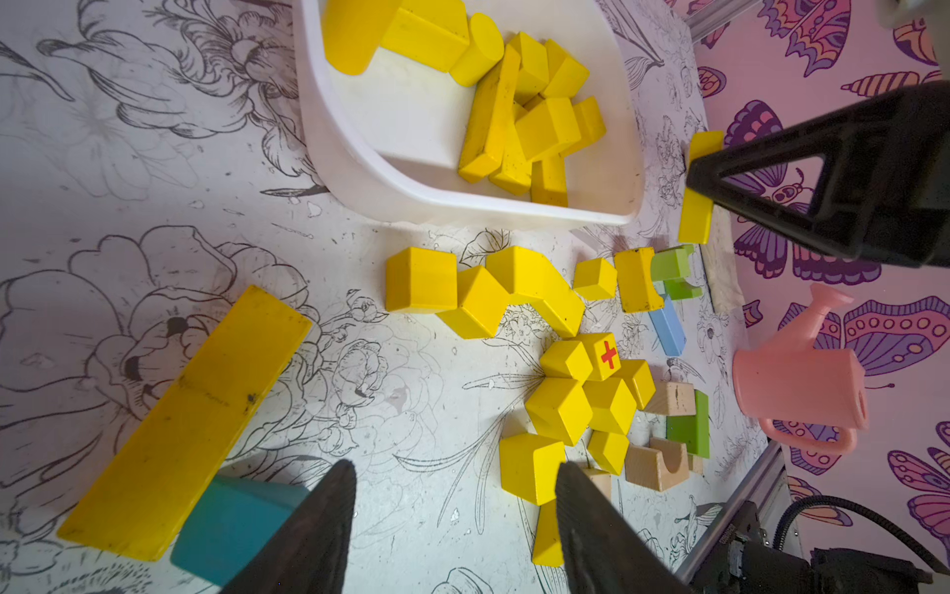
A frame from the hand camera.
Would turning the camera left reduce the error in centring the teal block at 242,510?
Yes.
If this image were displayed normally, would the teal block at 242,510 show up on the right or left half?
Left.
